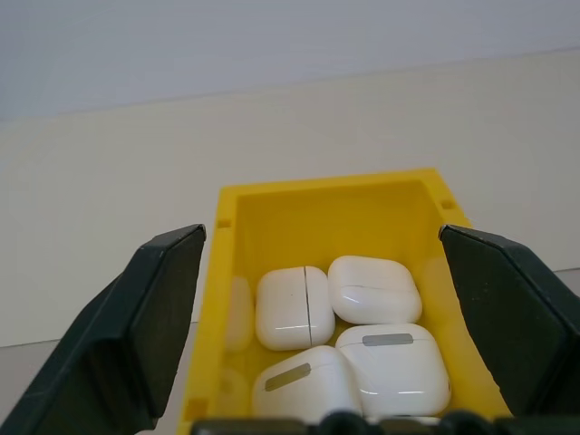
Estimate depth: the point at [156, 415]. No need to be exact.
7 cm.
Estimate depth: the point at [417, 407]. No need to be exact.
15 cm.
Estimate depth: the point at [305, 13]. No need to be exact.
43 cm.
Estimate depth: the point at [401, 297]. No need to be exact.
19 cm.
